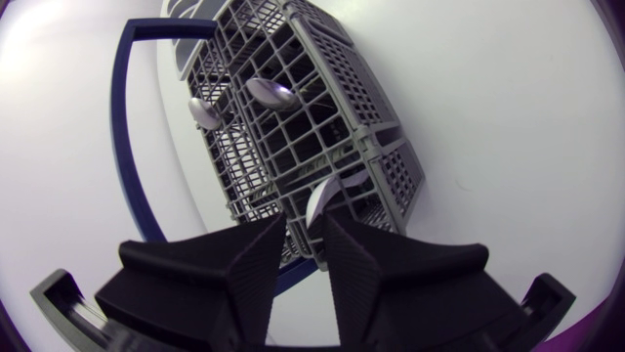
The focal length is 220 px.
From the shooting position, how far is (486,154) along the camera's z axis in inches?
6.15

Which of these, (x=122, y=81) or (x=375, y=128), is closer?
(x=122, y=81)

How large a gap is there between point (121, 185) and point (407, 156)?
0.668 feet

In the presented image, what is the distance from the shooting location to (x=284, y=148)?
0.141 m

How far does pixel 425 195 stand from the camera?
20.2 centimetres

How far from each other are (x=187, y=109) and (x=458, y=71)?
0.530 metres

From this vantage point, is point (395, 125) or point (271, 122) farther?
point (395, 125)

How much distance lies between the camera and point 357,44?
0.214 meters

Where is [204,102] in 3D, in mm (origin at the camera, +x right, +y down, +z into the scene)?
(-87, -50, 176)

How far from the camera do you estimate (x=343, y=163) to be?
124 mm

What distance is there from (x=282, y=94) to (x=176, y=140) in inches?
21.72

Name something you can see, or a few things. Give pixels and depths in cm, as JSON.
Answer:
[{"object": "spoon", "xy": [319, 199], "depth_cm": 11.2}, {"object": "basket", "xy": [371, 116], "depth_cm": 15.1}]

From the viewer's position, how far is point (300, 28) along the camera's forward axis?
0.118m

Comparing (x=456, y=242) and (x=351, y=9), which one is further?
(x=351, y=9)

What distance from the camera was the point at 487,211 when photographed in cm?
16.1

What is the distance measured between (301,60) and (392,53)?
12.4 centimetres

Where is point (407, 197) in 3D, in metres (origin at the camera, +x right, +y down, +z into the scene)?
(0.073, 0.026, 0.141)

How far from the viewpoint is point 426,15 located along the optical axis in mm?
161
